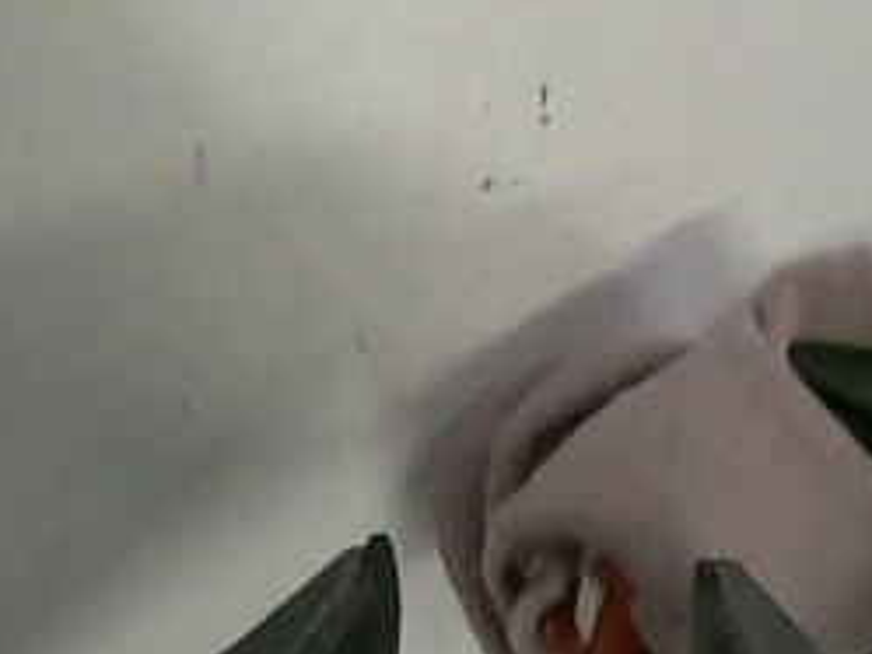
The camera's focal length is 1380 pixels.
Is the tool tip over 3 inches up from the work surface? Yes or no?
no
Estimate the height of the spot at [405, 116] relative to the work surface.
about 0.0 inches
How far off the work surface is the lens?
about 5.1 inches
